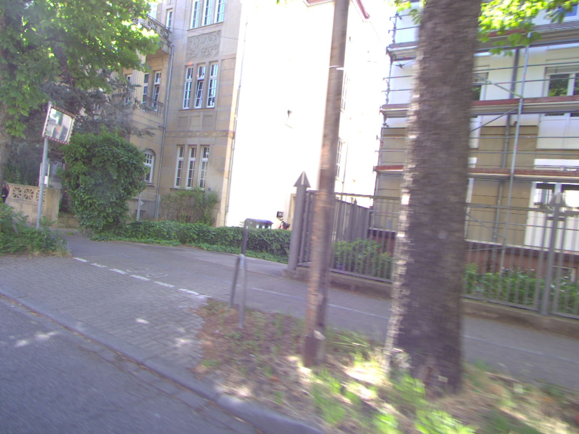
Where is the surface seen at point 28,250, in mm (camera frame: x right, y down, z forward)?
(-5711, 710, 7884)

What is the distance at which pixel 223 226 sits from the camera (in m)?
17.4

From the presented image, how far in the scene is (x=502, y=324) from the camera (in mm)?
6002

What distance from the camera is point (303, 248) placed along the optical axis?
8330 mm

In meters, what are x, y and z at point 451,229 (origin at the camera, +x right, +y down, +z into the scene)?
(1.34, 0.10, 2.93)

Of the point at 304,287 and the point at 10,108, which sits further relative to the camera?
the point at 10,108

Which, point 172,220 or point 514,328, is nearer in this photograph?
point 514,328

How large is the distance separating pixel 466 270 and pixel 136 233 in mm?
11692

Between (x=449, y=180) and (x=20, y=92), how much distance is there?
9793 millimetres

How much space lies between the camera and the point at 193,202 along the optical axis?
16861 millimetres

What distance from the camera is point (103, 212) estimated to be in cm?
1158

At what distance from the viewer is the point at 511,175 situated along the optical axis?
10469 millimetres

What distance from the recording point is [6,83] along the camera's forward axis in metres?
8.12

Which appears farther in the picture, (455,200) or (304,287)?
(304,287)

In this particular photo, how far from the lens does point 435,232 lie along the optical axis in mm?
2956

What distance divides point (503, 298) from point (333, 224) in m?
4.98

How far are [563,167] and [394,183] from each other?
5.04 m

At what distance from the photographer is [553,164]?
10.8m

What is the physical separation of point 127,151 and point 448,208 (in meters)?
11.6

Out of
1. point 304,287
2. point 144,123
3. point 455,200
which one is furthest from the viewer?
point 144,123

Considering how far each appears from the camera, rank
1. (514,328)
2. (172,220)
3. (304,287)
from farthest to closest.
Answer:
1. (172,220)
2. (304,287)
3. (514,328)

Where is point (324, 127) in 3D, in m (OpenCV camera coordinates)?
(0.33, -0.82, 3.40)

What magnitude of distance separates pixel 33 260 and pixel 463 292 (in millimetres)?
8134
